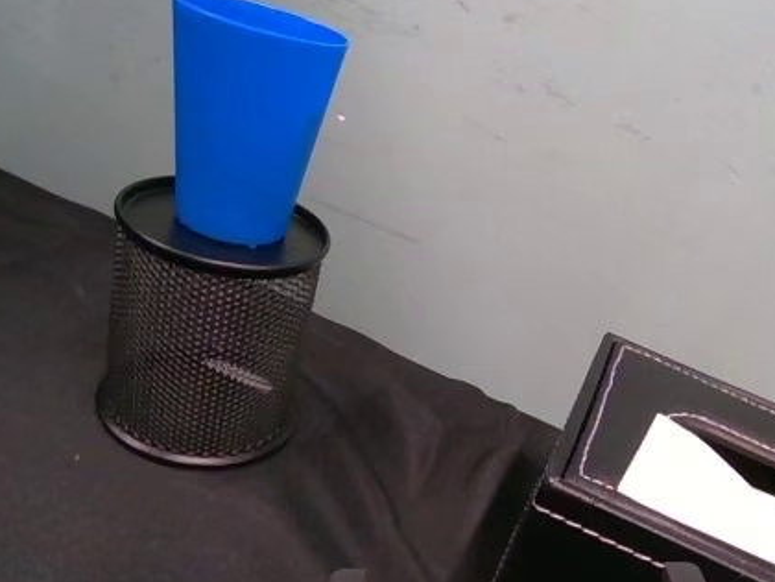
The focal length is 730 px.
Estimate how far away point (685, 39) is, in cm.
59.2
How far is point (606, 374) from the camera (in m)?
0.283
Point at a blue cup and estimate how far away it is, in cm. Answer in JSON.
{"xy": [255, 67], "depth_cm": 24.3}
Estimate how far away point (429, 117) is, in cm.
68.2
